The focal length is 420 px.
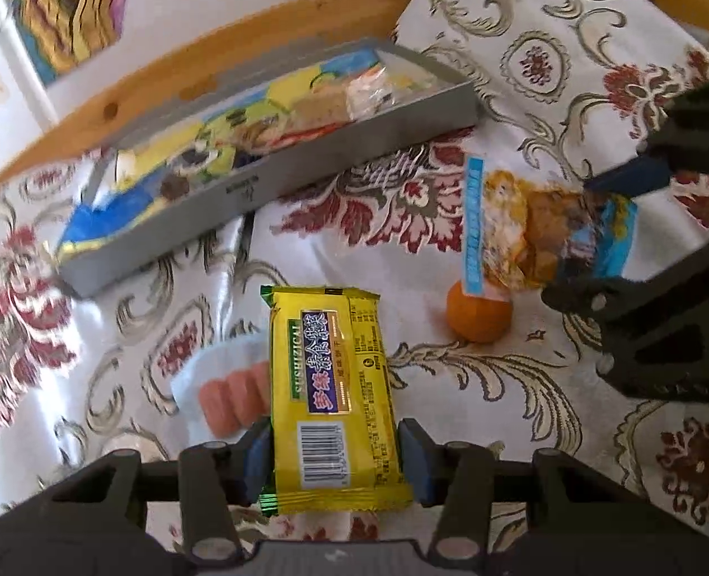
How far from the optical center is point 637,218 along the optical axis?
7.97 inches

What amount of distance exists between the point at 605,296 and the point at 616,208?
0.066 m

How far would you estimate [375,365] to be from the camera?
0.166 meters

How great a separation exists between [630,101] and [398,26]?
0.989 ft

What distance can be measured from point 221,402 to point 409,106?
22.6cm

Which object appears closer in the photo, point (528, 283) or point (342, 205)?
point (528, 283)

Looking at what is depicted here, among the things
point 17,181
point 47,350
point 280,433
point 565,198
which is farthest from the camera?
point 17,181

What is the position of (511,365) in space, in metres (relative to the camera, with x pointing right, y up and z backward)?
(0.079, -0.037, -0.193)

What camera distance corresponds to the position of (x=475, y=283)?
0.581 ft

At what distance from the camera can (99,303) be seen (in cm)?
29.9

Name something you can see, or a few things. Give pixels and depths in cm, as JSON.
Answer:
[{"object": "tablecloth", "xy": [25, 387], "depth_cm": 23.0}, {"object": "yellow snack bar", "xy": [336, 387], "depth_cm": 15.5}, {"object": "grey tray", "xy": [277, 179], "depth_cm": 27.9}]

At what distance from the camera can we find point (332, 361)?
6.43 inches

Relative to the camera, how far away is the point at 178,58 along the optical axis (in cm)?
41.4

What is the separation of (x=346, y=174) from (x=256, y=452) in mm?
219

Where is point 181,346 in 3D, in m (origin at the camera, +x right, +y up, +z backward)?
(-0.106, -0.034, -0.235)

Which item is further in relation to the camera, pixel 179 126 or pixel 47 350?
pixel 179 126

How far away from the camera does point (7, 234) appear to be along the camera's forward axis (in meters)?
0.296

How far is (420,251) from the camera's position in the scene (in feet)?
0.820
